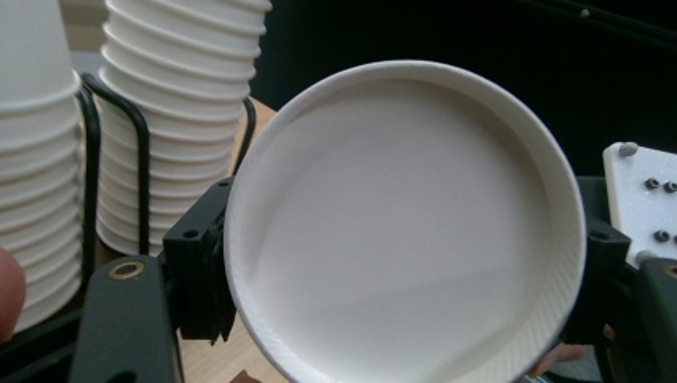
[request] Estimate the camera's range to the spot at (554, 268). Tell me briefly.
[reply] Maybe 81 millimeters.
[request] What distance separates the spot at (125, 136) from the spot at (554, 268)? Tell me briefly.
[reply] They're about 220 millimeters apart.
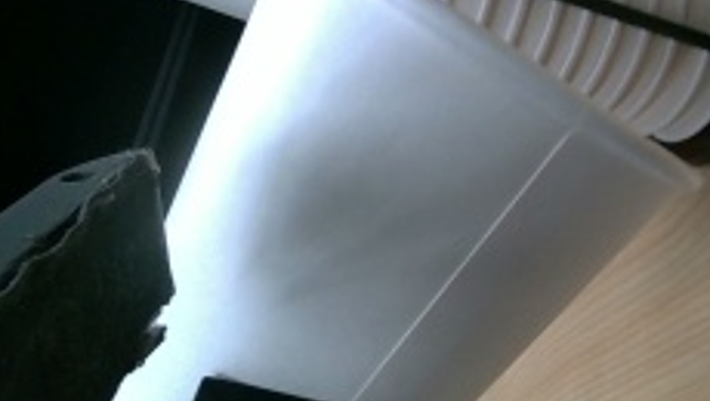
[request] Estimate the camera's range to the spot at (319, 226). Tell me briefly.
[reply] Maybe 104 millimeters.
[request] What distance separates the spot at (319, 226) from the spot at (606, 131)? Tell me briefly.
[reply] They're about 45 millimeters apart.
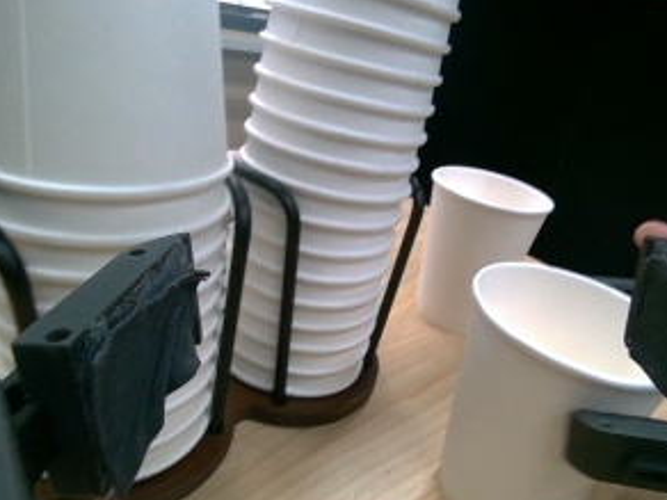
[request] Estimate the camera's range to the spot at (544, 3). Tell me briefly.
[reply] Maybe 1088 millimeters.
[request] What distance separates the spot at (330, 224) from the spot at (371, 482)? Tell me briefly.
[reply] They're about 127 millimeters apart.
